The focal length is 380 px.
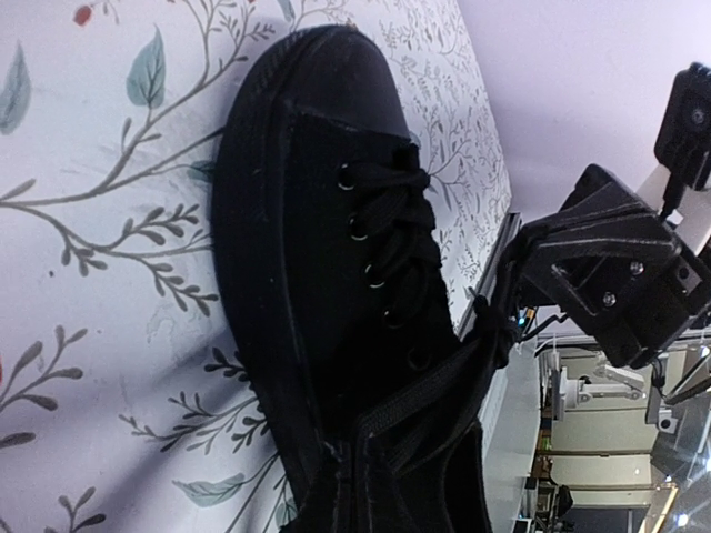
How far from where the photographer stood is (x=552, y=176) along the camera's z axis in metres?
0.616

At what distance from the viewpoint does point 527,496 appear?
63.9 cm

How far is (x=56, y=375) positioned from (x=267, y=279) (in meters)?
0.065

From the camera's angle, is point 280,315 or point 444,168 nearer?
point 280,315

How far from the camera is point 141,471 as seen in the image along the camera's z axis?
0.085m

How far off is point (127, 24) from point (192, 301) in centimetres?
9.3

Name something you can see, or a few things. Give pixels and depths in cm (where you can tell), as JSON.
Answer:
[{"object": "flat black lace", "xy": [433, 384]}, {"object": "shoe", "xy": [322, 222], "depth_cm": 11.2}]

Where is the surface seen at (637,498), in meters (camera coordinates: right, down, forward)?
(3.342, 2.780, 2.960)

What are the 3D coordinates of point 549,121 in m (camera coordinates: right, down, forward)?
(0.345, -0.244, 0.572)

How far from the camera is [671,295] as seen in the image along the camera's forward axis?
0.140 metres

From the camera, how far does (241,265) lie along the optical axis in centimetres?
11.0

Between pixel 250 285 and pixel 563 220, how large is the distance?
0.122m

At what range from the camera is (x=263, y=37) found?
0.469 feet

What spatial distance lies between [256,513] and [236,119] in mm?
138

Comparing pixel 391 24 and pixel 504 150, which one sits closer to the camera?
pixel 391 24

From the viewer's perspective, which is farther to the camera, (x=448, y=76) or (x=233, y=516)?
(x=448, y=76)

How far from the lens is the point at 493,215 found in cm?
46.9

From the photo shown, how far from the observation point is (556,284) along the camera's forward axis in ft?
0.469
